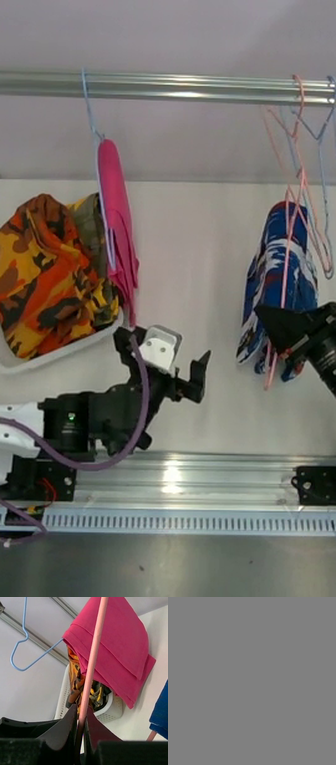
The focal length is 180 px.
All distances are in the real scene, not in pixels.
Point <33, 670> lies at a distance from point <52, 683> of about 11.5 cm.
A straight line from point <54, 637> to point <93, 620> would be 50.6 cm long.
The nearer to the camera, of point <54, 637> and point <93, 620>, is point <93, 620>.
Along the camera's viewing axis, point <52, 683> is 90.5 cm out.
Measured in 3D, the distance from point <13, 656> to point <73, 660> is 35.8 cm.
